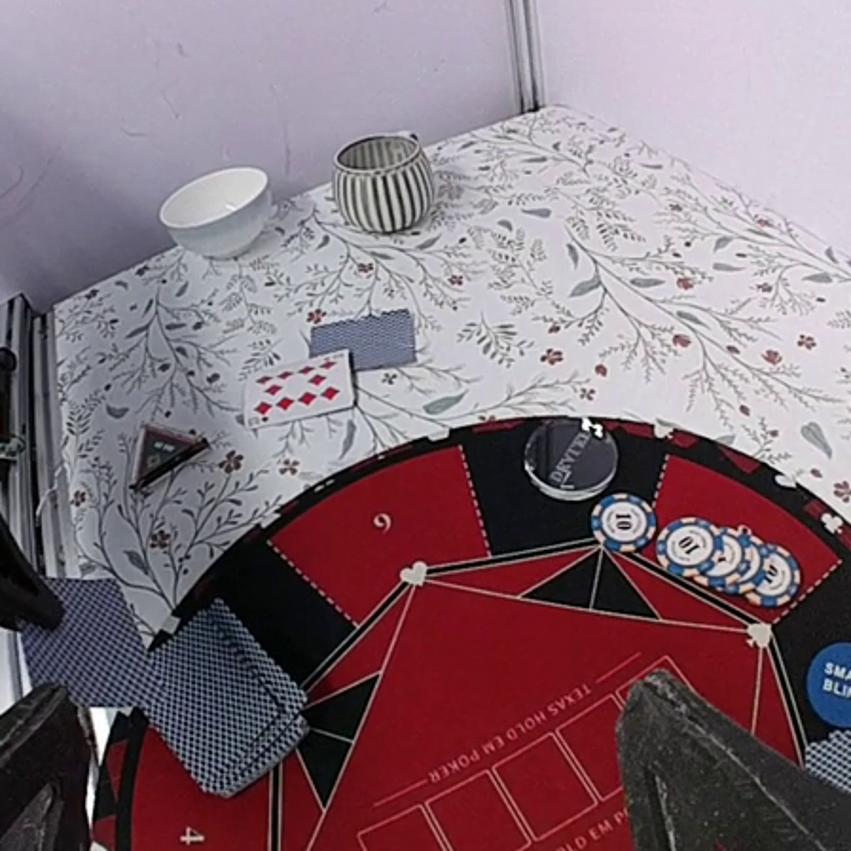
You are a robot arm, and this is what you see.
1. In a left-right mirrored copy of the photo, which side of the playing card near x=296, y=391 is the blue disc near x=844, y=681 on, right or left?
left
2. When handing tools across in bottom-to-top image order, which of the blue disc or the playing card near x=296, y=391 passes over last?
the playing card
3. If a robot cleared objects in order of distance from the camera, farthest first, would the blue disc be cleared before the playing card near x=296, y=391?
no
4. Suppose a robot must pull the playing card near x=296, y=391, not push it, so it ends up further off-centre in the image. Which side of the playing card near x=296, y=391 should the gripper hold, left or right?
left
5. Suppose a leash fixed at the camera lets a toy go as far as the playing card near x=296, y=391 at most. Could the toy get to the blue disc?
yes
6. Stitching this image onto the right end of a panorama, would the blue disc sit nearer the stitch line than the far edge?
no
